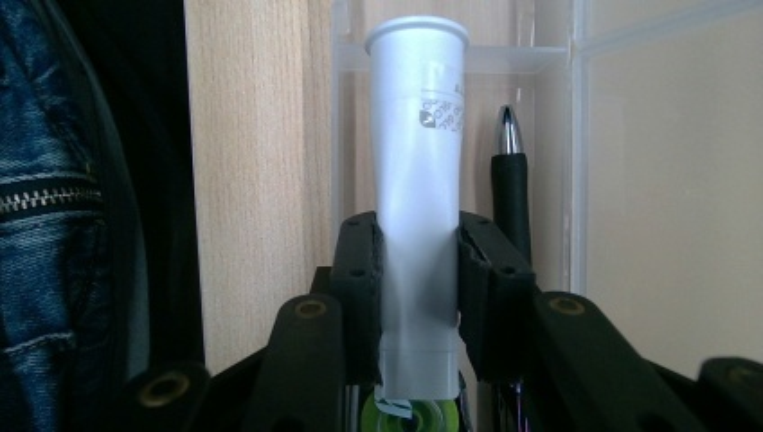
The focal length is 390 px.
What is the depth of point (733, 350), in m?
0.141
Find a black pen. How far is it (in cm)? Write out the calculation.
Location: (508, 189)
Endpoints: (491, 185), (525, 184)
Size in the image = sqrt((525 - 491)**2 + (185 - 184)**2) = 34 px
True size ~ 1.1 cm
Distance = focal length * true size / size in the image = 390 * 1.1 / 34 = 12.6 cm
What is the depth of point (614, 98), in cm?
13.6
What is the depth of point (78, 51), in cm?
17.3
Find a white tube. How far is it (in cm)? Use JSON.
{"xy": [418, 180], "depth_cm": 8.2}
